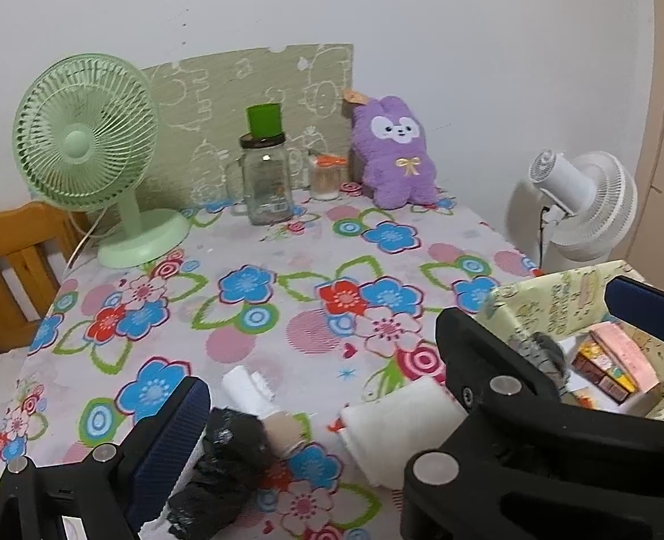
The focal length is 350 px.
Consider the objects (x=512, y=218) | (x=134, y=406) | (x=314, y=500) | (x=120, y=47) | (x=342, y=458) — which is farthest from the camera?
(x=512, y=218)

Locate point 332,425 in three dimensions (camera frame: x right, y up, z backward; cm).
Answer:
(0.0, -12.4, -26.1)

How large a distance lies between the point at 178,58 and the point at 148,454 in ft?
2.038

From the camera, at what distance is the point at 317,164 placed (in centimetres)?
56.8

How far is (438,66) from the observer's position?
0.601 m

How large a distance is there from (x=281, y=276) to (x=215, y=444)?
0.253 m

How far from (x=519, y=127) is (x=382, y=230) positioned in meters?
0.525

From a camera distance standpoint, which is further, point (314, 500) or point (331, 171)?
point (331, 171)

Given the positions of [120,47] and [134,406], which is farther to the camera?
[120,47]

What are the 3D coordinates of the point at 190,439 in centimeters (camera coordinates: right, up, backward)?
(-4.6, -5.4, -9.7)

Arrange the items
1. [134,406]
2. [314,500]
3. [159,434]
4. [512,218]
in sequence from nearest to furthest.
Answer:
[159,434] → [314,500] → [134,406] → [512,218]

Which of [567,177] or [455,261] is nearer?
[455,261]

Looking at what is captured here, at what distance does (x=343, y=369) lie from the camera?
1.013 feet

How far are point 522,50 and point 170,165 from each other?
2.644 ft

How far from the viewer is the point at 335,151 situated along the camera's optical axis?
65.5 centimetres

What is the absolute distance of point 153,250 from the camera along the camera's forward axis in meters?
0.484

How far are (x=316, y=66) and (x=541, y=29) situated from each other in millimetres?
570

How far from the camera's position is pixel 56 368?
0.984ft

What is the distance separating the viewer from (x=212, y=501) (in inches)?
7.24

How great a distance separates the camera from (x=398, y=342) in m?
0.333

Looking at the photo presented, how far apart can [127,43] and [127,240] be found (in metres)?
0.350

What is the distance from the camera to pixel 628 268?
0.852 feet

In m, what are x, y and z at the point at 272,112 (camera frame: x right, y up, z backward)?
(-0.087, 0.229, -0.467)
